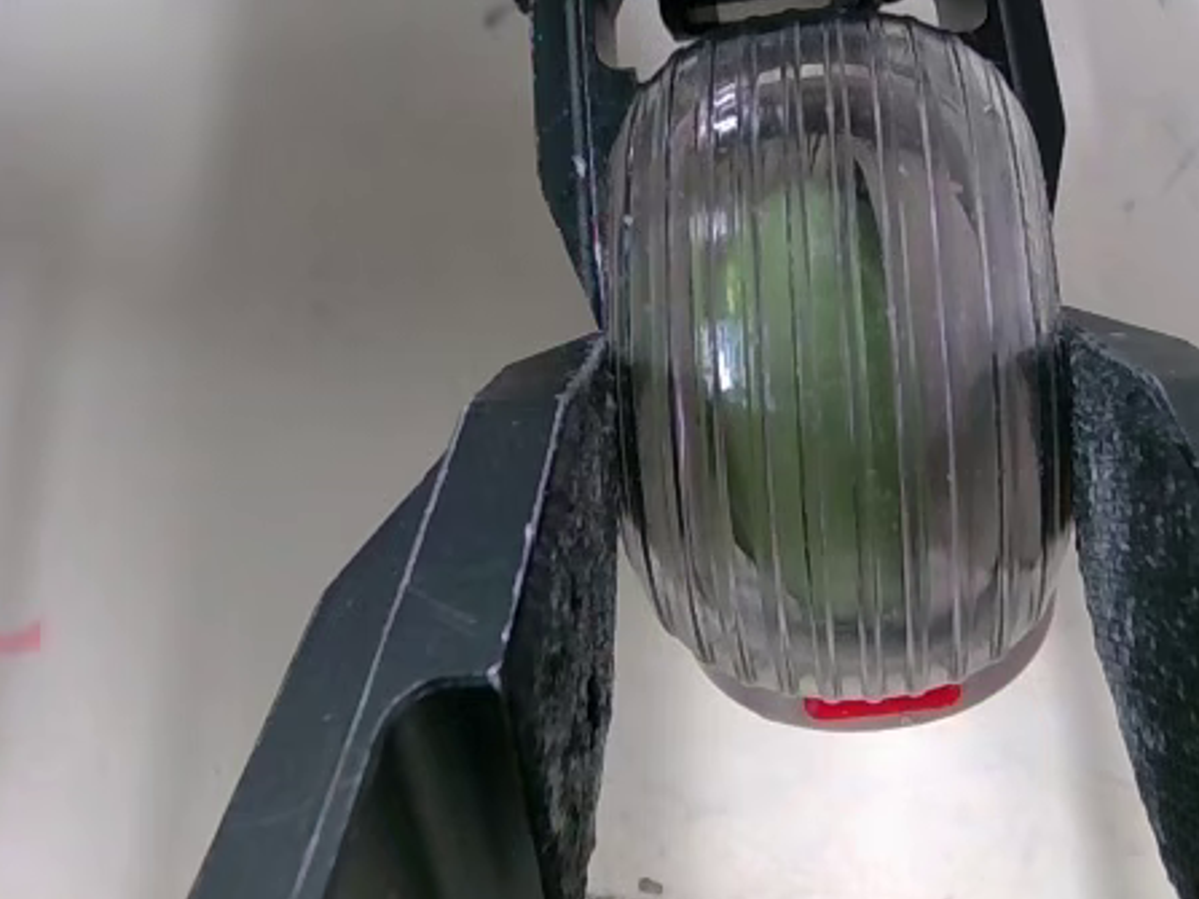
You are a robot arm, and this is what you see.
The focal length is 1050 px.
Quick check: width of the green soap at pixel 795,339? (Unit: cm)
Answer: 1.5 cm
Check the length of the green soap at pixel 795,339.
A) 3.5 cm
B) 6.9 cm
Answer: A
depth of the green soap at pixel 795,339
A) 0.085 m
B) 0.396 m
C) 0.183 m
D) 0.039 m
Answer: A
